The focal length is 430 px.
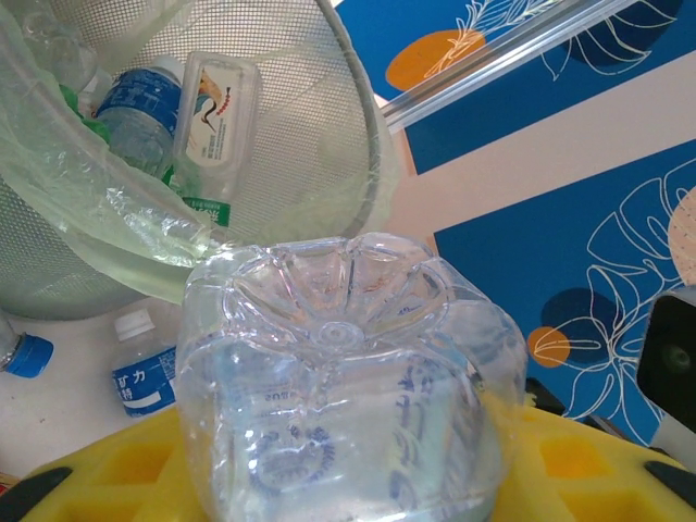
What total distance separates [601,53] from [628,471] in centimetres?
71.8

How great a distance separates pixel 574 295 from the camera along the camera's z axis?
627mm

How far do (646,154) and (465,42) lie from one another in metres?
0.31

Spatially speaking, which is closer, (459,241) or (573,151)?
(573,151)

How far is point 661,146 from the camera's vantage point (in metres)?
0.57

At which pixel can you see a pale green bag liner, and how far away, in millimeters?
(326, 141), 342 millimeters

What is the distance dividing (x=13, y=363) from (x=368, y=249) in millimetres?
344

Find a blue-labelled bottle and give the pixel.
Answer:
(136, 109)

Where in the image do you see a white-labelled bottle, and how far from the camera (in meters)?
(214, 120), 0.324 meters

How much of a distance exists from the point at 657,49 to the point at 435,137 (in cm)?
33.0

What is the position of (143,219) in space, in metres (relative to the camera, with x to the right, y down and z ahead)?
(-0.079, -0.016, 0.163)

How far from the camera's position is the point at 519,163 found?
0.68m

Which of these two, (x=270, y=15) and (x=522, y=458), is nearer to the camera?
(x=522, y=458)

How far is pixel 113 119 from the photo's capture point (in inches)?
12.39

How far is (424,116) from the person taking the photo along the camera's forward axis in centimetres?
77.5

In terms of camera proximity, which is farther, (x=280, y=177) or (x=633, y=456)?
(x=280, y=177)

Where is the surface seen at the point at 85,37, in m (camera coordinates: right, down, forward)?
(-0.201, -0.170, 0.323)

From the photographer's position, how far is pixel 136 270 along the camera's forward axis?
0.21 meters

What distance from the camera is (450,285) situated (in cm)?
8.0

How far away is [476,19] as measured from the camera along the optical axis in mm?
609
